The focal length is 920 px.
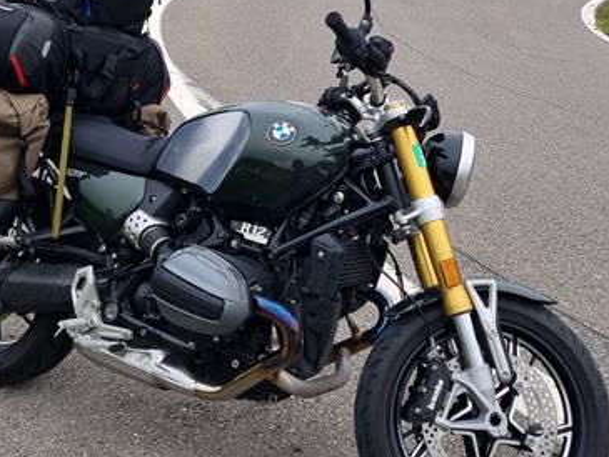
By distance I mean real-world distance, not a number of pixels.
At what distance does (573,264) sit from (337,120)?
2.33 meters

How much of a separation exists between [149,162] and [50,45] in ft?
1.69

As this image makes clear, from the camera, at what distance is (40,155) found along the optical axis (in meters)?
3.29

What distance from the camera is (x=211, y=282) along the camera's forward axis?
9.17 feet

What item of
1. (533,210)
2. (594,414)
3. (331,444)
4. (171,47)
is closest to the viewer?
(594,414)

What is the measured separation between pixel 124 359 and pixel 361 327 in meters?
1.25

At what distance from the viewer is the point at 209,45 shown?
10020mm

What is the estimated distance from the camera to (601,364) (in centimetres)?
373

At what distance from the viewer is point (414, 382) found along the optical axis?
9.05 feet

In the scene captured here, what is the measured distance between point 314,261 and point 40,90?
1.16m

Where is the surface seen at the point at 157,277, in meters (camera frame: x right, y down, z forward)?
(-0.45, 0.15, 2.86)

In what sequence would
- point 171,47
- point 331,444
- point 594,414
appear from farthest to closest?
1. point 171,47
2. point 331,444
3. point 594,414

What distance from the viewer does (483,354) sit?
2683 mm

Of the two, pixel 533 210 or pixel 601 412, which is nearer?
pixel 601 412

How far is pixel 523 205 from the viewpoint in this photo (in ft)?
18.3

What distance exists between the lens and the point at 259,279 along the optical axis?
2.86 m

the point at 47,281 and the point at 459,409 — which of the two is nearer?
the point at 459,409

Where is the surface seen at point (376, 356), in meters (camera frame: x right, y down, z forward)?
(0.21, 0.36, 2.68)

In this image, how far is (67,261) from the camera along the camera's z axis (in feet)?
11.0

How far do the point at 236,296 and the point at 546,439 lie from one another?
99cm

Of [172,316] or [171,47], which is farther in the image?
[171,47]

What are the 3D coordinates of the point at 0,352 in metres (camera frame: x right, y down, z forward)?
(-1.14, 0.46, 3.52)

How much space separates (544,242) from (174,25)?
7375mm
